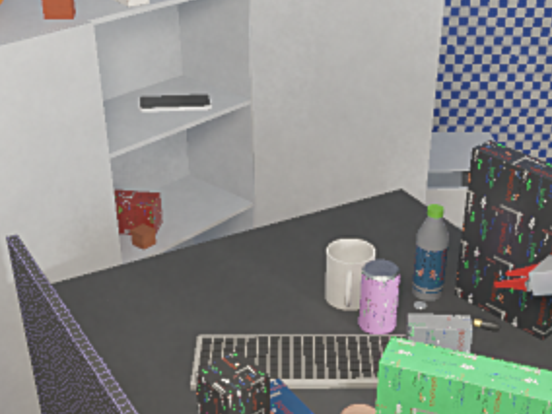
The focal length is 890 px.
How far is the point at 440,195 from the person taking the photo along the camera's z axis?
257.5 cm

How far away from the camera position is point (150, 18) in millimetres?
2104

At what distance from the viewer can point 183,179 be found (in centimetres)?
233.4

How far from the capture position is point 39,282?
1.50m

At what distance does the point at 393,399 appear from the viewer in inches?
41.03

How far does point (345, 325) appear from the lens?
5.174 feet

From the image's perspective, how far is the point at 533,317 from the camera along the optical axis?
5.011 ft

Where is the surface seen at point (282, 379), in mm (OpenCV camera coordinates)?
(10, 279, 1424)

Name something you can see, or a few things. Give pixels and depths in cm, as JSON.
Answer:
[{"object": "mug", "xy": [346, 275], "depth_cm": 156.8}]

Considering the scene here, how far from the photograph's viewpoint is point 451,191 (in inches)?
101.19
